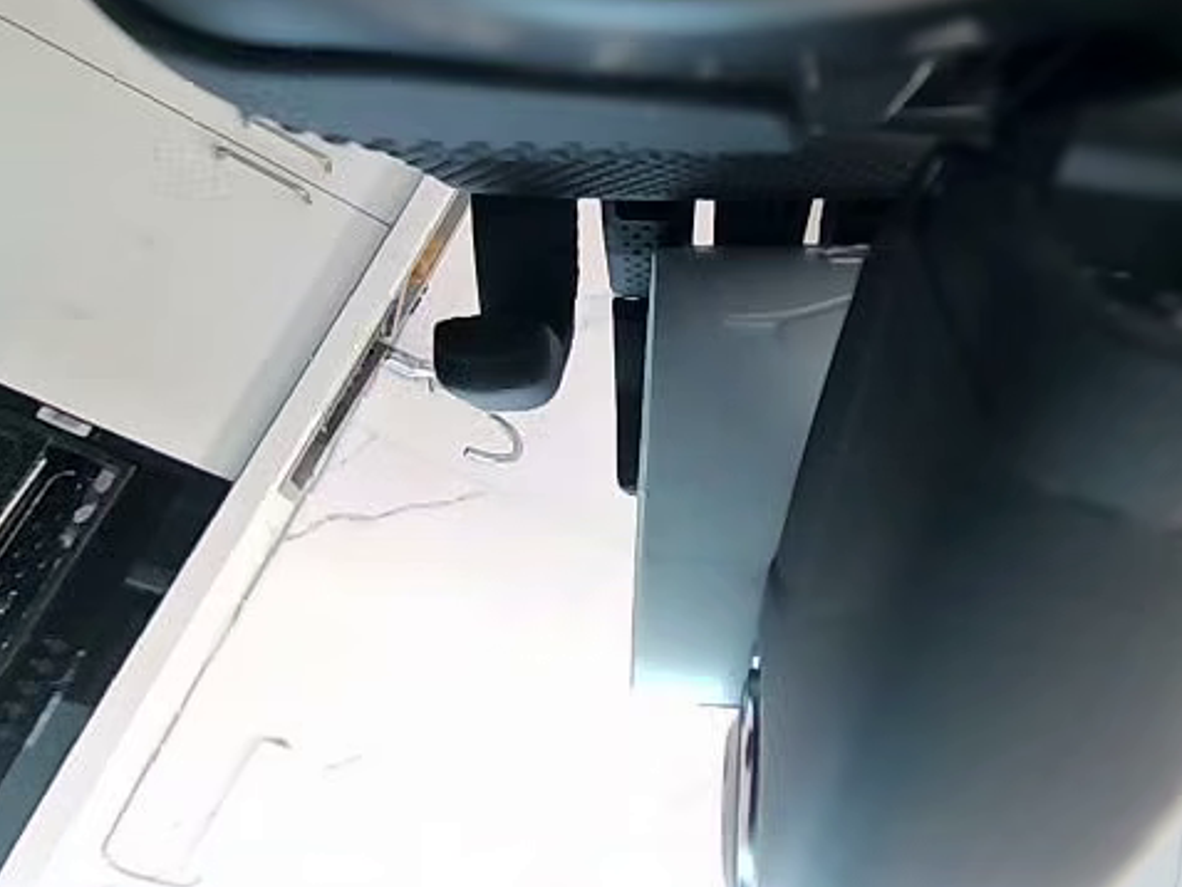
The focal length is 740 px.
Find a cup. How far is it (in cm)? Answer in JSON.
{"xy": [717, 471], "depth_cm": 10.8}
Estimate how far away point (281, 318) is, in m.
1.025
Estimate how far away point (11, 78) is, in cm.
94.2
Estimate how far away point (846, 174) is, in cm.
7.9
